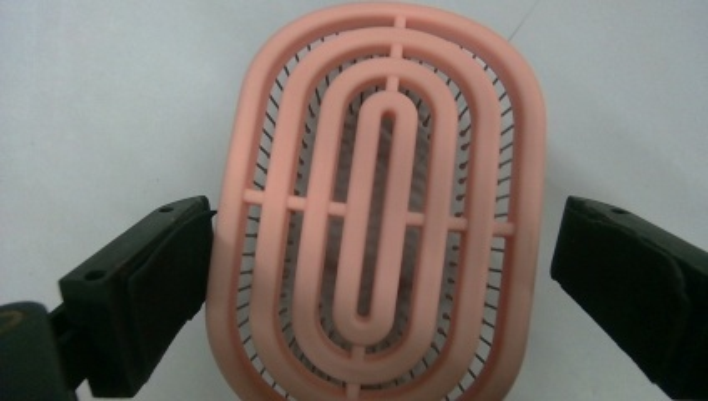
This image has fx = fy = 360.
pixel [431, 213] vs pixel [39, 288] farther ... pixel [39, 288]
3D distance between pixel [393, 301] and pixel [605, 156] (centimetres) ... 10
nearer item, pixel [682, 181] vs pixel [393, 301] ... pixel [393, 301]
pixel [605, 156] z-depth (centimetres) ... 13
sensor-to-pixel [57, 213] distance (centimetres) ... 11
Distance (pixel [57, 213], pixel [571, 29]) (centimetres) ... 19
